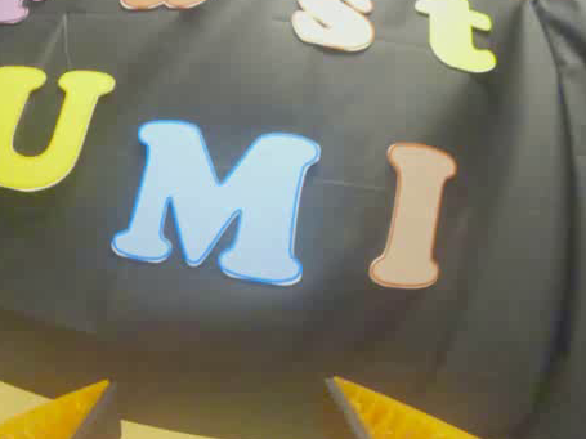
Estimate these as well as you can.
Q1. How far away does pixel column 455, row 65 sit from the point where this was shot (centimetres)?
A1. Somewhere near 86cm.

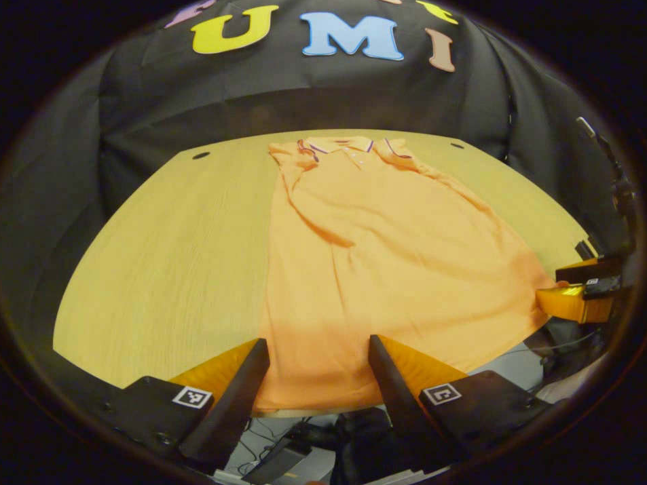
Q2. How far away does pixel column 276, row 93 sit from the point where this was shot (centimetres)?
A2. Somewhere near 57cm.

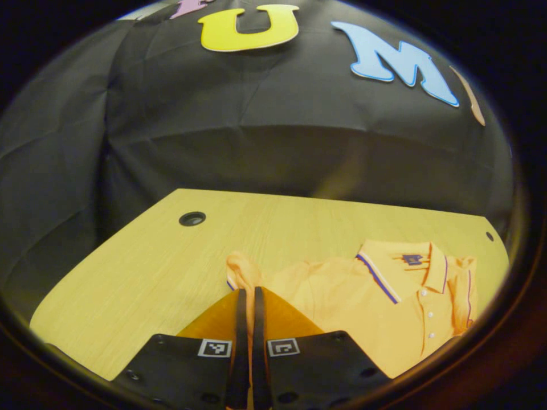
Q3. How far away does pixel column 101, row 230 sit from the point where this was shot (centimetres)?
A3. Somewhere near 50cm.

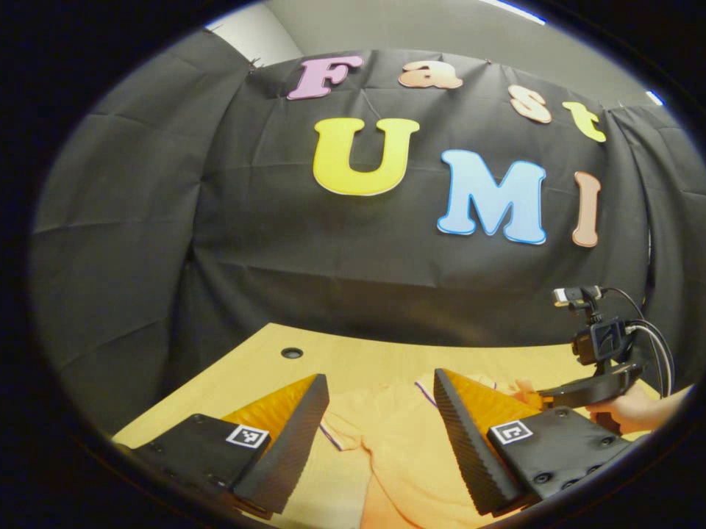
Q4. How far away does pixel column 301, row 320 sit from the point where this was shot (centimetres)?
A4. Somewhere near 58cm.

